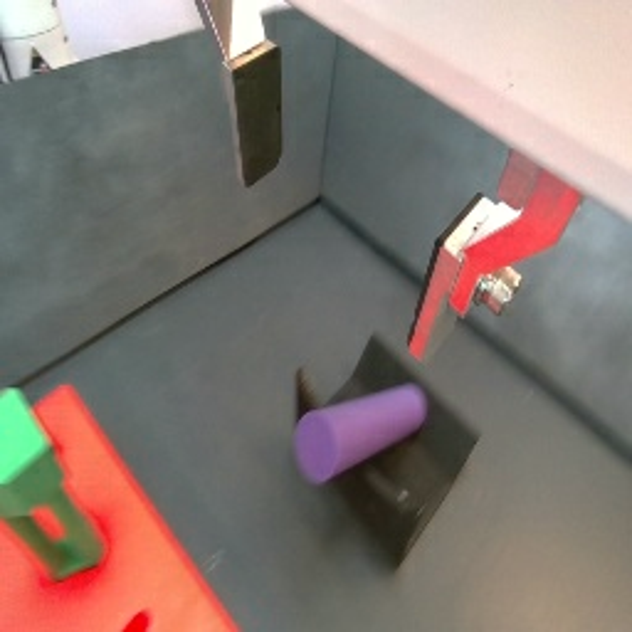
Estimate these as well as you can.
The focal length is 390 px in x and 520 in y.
Kindly provide the distance between the red board at (124,556) and the long purple peg at (364,428).
[a] 17.0 centimetres [b] 26.1 centimetres
[a]
At what distance from the camera does the green peg at (30,472) appear?
[a] 30.7 centimetres [b] 18.0 centimetres [c] 52.3 centimetres
[b]
please estimate depth for the long purple peg at (364,428)
[a] 25.6 centimetres [b] 11.2 centimetres [c] 16.9 centimetres [d] 38.8 centimetres
[a]
Guess how far the red board at (124,556) is from the lens.
[a] 44.5 centimetres [b] 25.2 centimetres
[b]
please estimate depth for pixel (304,48)
[a] 34.8 centimetres [b] 21.7 centimetres [c] 56.0 centimetres
[c]
Work out how far pixel (450,114) is from the camera's viewpoint.
[a] 48.3 centimetres [b] 33.9 centimetres
[a]
